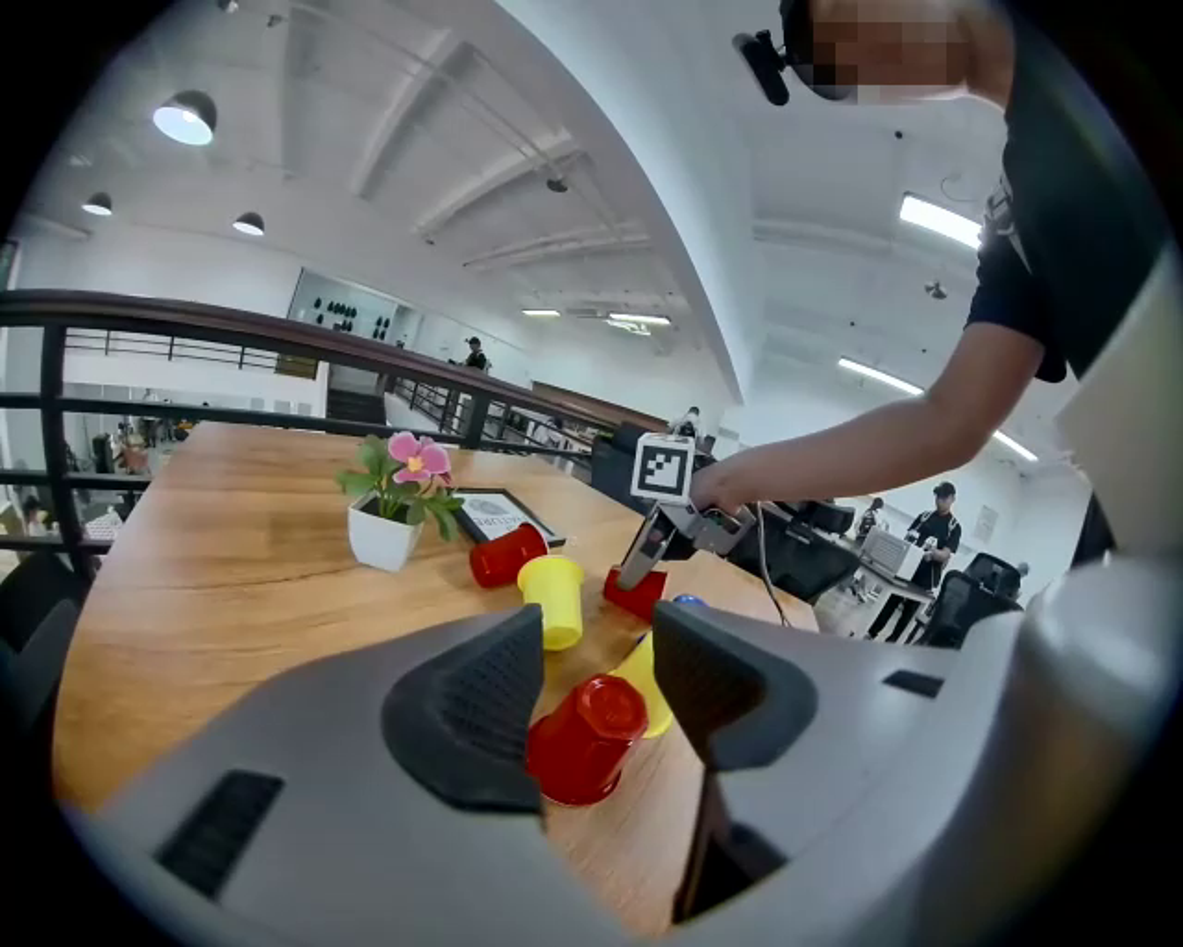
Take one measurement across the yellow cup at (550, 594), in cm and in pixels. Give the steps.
Actual span ≈ 9.4 cm
Endpoints: (550, 555), (550, 650)
Span in pixels = 650 - 555 = 95 px
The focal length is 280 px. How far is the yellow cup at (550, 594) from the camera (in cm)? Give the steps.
Depth = focal length * actual span / span in pixels = 280 * 9.4 / 95 = 27.7 cm
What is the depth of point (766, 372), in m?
4.096
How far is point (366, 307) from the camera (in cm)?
410.5
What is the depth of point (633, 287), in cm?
407.0
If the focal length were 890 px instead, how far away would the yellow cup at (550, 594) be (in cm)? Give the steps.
Depth = focal length * actual span / span in pixels = 890 * 9.4 / 95 = 88.1 cm
